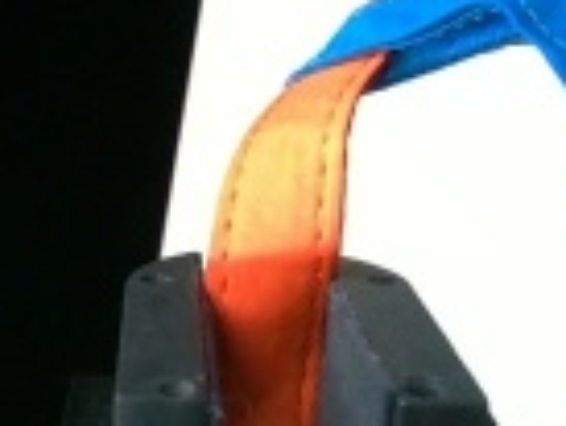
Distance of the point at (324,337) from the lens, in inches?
4.2 in
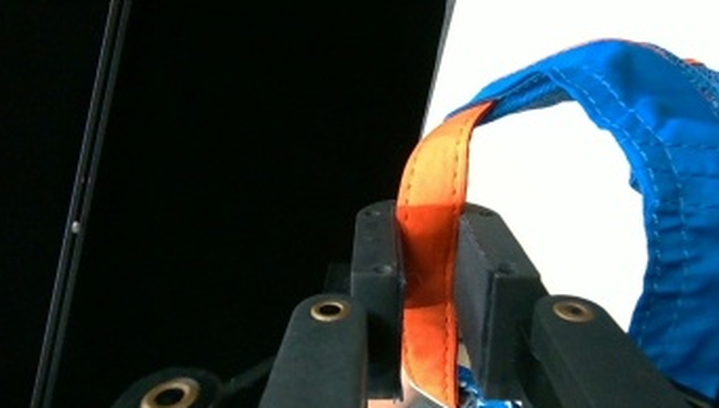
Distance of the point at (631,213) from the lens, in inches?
15.4 in
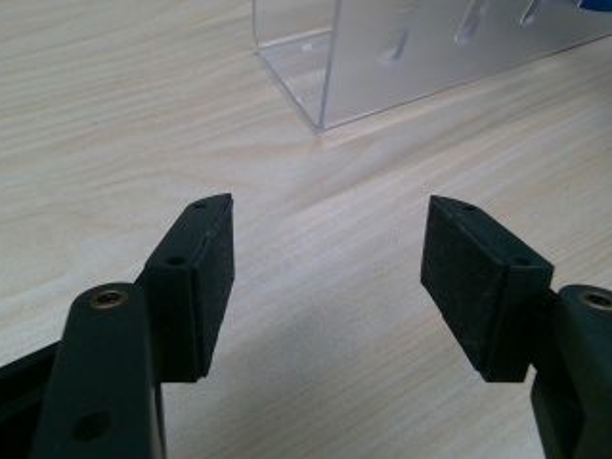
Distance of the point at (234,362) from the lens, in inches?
5.1 in
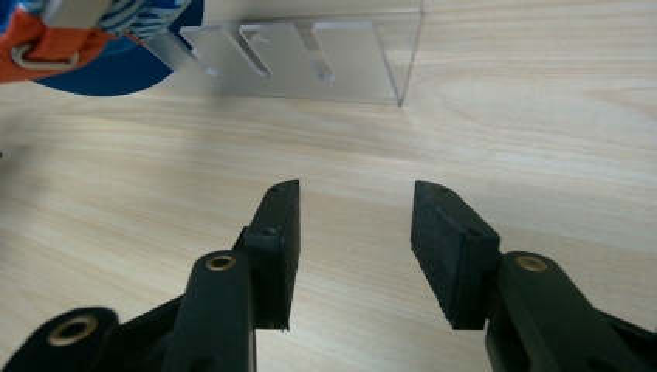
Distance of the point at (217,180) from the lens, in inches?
9.0 in
